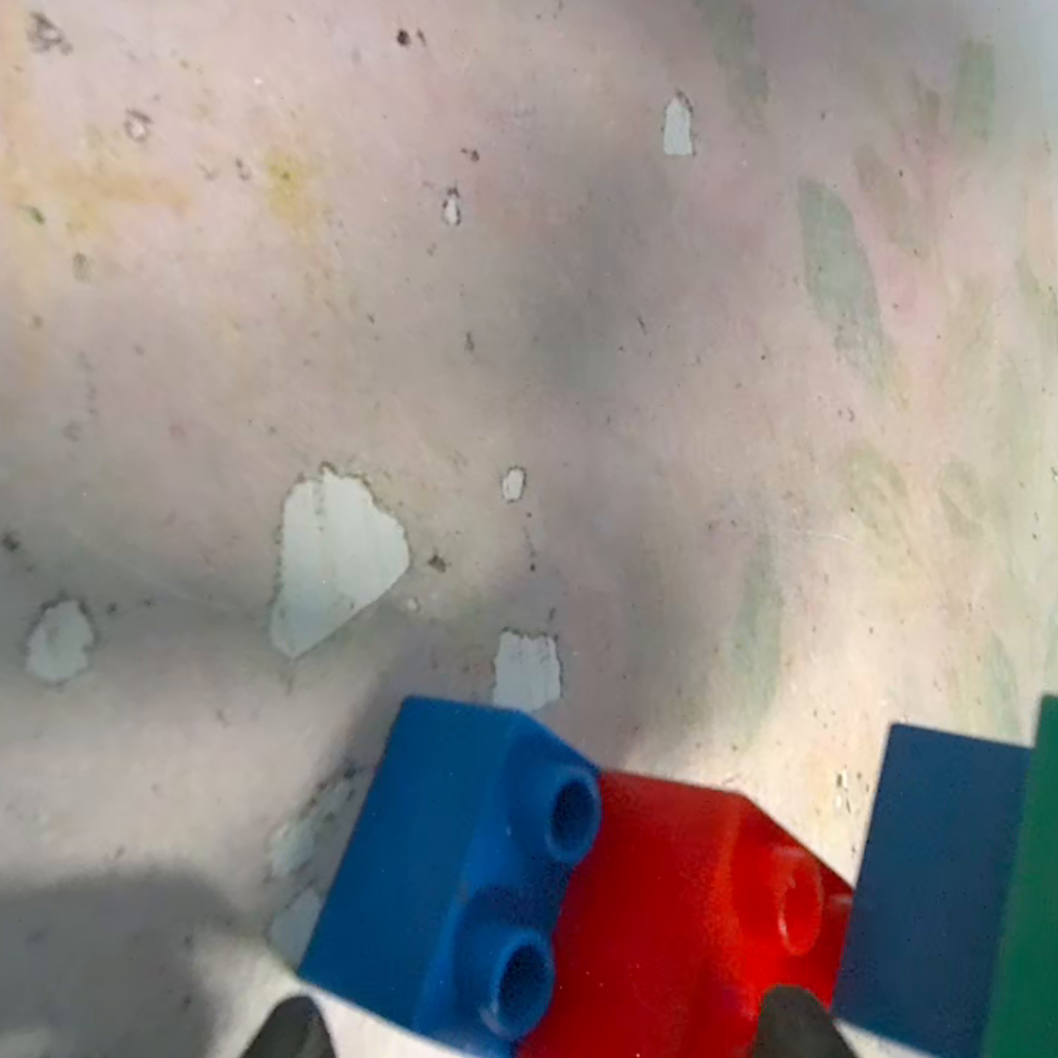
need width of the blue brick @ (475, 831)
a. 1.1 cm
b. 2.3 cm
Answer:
b
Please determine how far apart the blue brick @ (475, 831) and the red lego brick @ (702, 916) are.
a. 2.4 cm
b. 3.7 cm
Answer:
a
